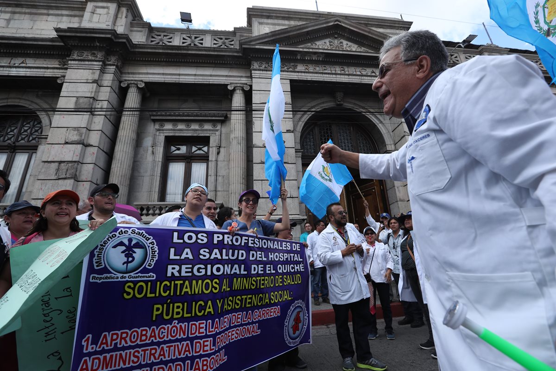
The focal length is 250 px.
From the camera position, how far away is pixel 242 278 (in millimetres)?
2621

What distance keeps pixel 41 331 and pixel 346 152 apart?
2.56 m

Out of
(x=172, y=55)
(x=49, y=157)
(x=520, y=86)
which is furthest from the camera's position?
(x=172, y=55)

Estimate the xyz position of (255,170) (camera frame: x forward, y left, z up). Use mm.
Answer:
(8586, 757, 518)

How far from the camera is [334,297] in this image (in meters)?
3.60

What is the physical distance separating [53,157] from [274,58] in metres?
7.87

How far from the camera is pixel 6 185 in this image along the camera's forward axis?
10.2 feet

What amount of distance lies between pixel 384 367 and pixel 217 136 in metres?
8.93

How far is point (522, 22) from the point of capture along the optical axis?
287cm

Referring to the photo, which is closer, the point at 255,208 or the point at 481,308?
the point at 481,308

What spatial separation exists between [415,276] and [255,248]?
345 cm

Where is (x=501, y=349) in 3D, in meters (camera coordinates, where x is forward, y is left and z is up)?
(0.69, -0.62, -0.45)

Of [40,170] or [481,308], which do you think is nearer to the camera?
[481,308]

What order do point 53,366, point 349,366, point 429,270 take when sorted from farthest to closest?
point 349,366 → point 53,366 → point 429,270

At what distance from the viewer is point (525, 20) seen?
2.84 meters

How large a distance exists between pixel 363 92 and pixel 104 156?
34.7 feet

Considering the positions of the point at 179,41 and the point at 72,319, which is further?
the point at 179,41

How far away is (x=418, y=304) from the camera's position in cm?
514

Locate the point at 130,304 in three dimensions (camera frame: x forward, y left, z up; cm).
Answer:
(194, 115, -93)

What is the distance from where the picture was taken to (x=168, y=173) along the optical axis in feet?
32.3

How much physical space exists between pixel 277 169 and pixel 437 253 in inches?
122

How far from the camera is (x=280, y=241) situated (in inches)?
133

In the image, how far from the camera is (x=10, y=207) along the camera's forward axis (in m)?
3.14
